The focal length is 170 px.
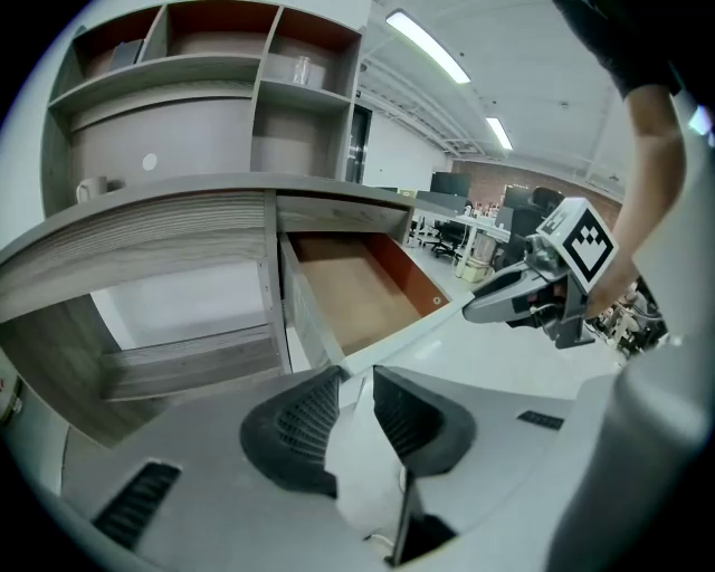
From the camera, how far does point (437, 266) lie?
2.390 metres

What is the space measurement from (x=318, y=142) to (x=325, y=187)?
49.9 cm

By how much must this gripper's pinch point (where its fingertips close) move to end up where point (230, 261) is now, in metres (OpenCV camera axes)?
(-0.138, -0.077, 0.038)

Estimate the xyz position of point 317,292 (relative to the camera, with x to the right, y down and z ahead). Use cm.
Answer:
(-5.4, 0.9, 22.5)

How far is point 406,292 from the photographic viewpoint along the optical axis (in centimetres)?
26.8

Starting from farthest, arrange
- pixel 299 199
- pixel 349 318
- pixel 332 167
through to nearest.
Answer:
pixel 332 167
pixel 349 318
pixel 299 199

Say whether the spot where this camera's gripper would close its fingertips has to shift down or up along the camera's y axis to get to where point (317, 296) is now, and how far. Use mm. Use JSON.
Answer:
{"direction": "up", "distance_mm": 38}

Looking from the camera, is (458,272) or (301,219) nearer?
(301,219)

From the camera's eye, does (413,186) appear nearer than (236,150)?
No

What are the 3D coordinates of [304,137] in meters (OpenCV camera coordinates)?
(-0.166, -0.459, 0.412)

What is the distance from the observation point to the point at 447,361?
0.896m

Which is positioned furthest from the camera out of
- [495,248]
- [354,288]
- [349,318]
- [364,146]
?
[364,146]

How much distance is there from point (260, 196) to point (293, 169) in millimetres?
431

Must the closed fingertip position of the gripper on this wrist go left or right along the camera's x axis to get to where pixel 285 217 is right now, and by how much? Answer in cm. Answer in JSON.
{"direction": "left", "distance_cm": 9.0}

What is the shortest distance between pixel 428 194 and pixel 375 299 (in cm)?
253.3

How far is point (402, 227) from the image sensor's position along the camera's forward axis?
0.895 ft

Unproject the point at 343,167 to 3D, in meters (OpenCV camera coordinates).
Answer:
(-0.041, -0.344, 0.430)

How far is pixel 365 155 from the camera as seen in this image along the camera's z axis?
2.956 m

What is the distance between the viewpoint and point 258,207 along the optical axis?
0.139 meters

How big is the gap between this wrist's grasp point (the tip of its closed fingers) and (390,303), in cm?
15.0

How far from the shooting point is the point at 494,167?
3184mm

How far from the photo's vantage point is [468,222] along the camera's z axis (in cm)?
177.3

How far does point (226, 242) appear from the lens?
0.137 meters

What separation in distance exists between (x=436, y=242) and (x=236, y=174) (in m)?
3.747

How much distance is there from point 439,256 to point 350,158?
261.7cm

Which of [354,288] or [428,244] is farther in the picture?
[428,244]
